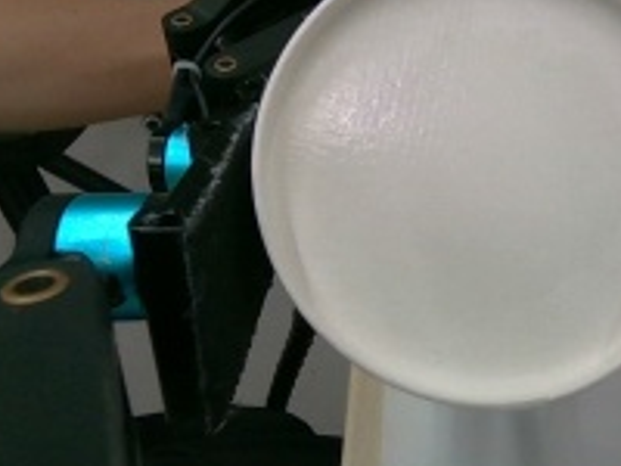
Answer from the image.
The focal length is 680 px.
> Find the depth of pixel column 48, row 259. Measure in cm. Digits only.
8.0
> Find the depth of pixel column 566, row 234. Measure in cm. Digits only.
8.9
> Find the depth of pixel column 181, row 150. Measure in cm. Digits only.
12.9
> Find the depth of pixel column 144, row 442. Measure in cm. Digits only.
50.5
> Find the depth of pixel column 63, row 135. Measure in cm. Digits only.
43.8
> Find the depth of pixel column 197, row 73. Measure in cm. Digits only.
15.5
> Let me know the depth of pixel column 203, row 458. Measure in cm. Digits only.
43.4
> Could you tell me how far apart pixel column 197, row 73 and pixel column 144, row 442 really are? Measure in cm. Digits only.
40.4
